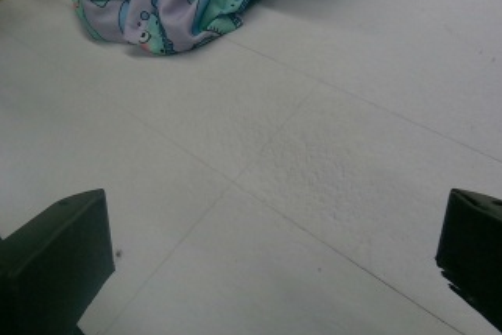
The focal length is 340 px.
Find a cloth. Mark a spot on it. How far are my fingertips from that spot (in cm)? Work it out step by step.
Where the fingertips would meet: pixel (269, 200), depth ~ 11.2 cm
Cloth: pixel (162, 21), depth ~ 23.7 cm
Forward = object depth - fingertip depth = 23.7 - 11.2 = 12.5 cm
Right of the fingertips ~ -6.5 cm
Down from the fingertips ~ -11.8 cm
Straight-line distance = sqrt(forward**2 + right**2 + down**2) = sqrt(12.5**2 + (-6.5)**2 + (-11.8)**2) = 18.4 cm
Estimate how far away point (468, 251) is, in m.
0.082
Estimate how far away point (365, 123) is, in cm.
20.4
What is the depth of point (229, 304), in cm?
16.6
